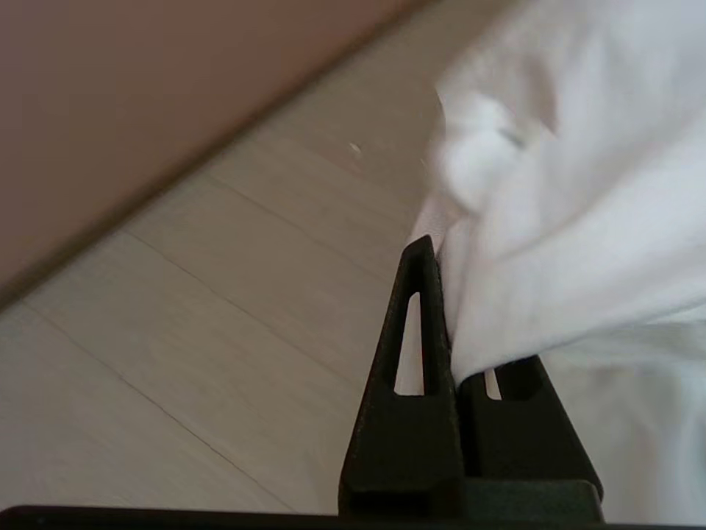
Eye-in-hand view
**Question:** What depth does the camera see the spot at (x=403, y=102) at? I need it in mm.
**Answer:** 1177 millimetres

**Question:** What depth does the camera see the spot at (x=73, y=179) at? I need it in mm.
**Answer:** 811 millimetres

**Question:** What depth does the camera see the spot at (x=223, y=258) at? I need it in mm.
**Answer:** 897 millimetres

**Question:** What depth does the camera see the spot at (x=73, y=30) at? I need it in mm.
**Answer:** 693 millimetres

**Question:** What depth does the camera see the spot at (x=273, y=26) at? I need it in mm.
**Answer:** 998 millimetres

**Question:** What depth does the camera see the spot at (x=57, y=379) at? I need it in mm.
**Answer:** 755 millimetres

